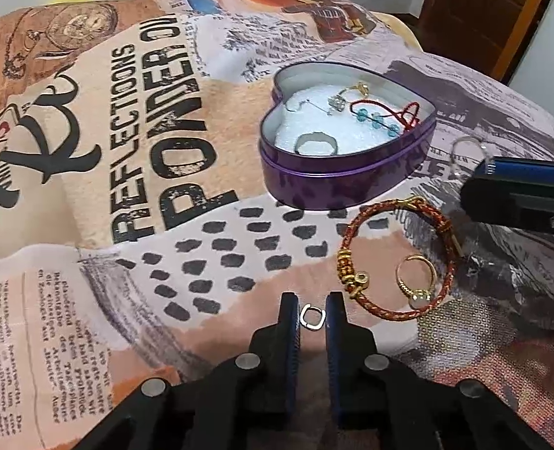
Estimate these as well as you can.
The depth of the spot at pixel (167, 259) is fourteen centimetres.
The depth of the spot at pixel (200, 143) is eighteen centimetres.
The depth of the spot at pixel (117, 75) is twenty-one centimetres.
The depth of the spot at pixel (408, 323) is twelve centimetres.
